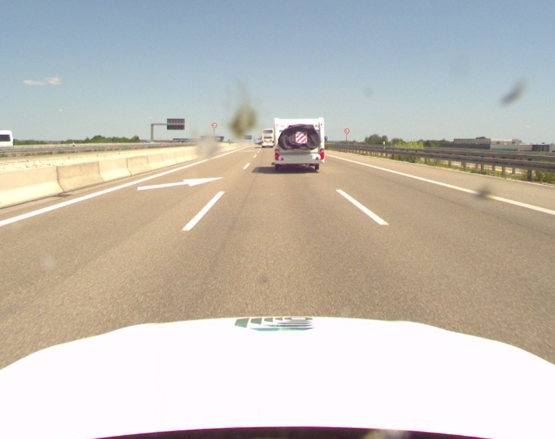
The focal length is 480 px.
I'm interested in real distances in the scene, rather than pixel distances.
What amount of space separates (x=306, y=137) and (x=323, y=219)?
37.4 feet

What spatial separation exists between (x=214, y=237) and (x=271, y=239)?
0.96 metres

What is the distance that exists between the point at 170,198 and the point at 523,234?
330 inches

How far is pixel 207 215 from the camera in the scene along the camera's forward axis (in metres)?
9.90

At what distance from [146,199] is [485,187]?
32.9 ft

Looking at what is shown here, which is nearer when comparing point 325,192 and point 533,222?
point 533,222

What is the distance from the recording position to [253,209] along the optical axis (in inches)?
418

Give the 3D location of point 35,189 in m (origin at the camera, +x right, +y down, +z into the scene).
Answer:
(-6.56, -0.83, 12.88)

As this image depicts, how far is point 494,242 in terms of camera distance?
723cm

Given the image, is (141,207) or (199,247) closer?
(199,247)

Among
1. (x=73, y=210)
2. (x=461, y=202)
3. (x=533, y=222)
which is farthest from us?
(x=461, y=202)

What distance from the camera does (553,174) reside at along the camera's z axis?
693 inches

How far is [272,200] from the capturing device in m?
12.2

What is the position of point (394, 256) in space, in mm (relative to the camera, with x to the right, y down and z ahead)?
(1519, 443, 6464)

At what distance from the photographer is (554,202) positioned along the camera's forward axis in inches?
451

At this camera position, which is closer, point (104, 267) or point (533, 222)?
point (104, 267)

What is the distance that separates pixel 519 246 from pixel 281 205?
552 centimetres

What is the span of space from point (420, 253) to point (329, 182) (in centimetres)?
1077

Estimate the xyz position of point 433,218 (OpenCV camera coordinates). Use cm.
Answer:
(297, -7, 938)

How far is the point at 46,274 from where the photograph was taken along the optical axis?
568 centimetres

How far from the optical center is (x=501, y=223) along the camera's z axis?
8704 mm

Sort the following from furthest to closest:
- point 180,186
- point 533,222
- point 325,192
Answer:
point 180,186 → point 325,192 → point 533,222

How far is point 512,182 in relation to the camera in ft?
53.6
